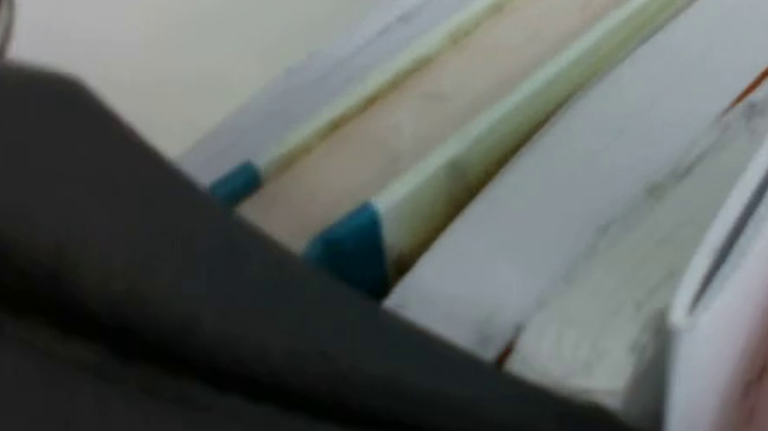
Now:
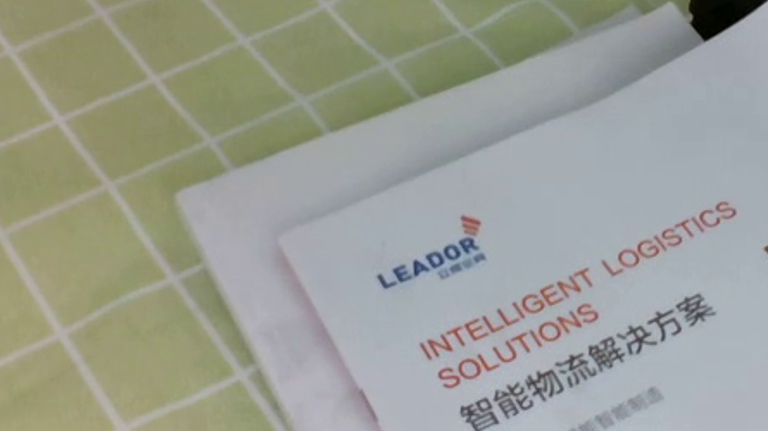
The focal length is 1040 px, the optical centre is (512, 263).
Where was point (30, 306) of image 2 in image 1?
out of view
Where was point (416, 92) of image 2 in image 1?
out of view
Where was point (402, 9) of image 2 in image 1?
out of view
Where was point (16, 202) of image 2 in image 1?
out of view
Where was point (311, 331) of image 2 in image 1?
out of view
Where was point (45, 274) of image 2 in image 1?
out of view
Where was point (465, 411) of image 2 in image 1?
out of view
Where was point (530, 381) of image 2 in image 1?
out of view
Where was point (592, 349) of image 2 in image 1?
out of view
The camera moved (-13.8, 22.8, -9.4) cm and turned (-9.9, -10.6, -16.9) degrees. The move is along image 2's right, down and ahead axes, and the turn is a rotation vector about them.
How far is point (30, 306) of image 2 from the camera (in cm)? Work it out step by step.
In image 1: out of view, so can't triangulate
Depth by eye ≈ 34.5 cm
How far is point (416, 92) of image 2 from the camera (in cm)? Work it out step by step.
In image 1: out of view, so can't triangulate
Depth by eye ≈ 41.5 cm
